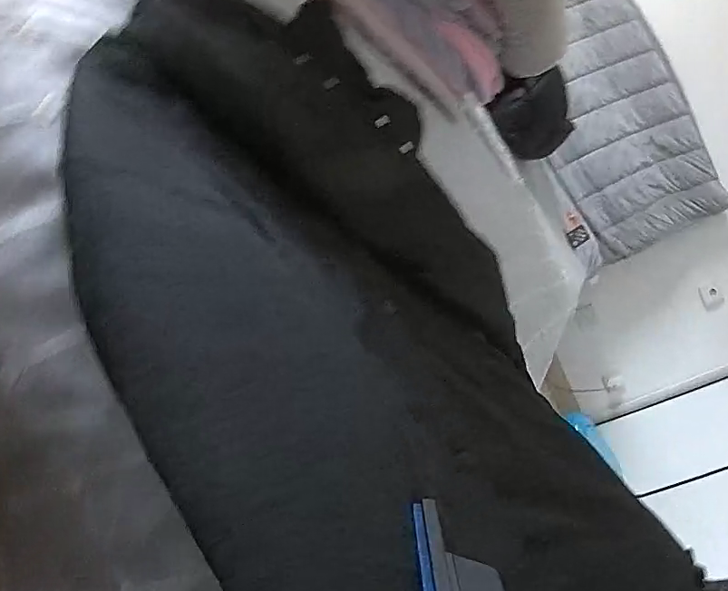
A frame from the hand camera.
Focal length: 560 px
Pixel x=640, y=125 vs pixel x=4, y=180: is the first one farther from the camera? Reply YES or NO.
YES

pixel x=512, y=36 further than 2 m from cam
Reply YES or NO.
NO

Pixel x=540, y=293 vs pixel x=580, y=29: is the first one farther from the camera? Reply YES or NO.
NO

